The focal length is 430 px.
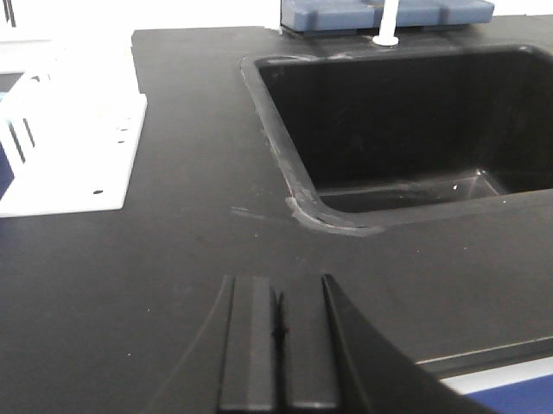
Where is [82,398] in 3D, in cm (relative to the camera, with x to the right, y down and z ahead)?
(-10.6, 11.0, 23.3)

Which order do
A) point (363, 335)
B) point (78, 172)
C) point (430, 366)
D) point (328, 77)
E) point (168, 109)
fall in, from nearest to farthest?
point (363, 335) < point (430, 366) < point (78, 172) < point (168, 109) < point (328, 77)

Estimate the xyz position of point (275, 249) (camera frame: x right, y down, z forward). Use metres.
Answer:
(-0.003, 0.042, 0.328)

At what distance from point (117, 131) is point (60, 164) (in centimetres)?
8.6

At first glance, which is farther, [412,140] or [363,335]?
[412,140]

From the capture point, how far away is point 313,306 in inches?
4.23

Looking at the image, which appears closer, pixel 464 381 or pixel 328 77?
pixel 464 381

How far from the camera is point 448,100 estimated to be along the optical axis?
30.76 inches

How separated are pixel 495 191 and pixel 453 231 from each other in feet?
1.848

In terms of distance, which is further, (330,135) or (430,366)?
(330,135)

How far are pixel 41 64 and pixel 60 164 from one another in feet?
0.292

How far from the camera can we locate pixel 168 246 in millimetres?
330

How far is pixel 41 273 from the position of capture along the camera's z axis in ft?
0.998

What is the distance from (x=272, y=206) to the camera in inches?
14.67

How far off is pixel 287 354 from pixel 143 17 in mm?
845

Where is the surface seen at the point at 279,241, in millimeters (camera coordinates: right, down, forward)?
(1, 36, 336)

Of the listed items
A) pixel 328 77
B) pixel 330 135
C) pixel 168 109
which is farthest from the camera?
pixel 330 135

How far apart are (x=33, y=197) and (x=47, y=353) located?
152 millimetres

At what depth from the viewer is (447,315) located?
281mm

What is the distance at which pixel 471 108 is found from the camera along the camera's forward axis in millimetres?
801

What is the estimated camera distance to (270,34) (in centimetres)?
79.6

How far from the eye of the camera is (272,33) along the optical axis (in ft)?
2.628

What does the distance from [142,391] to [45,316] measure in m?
0.088
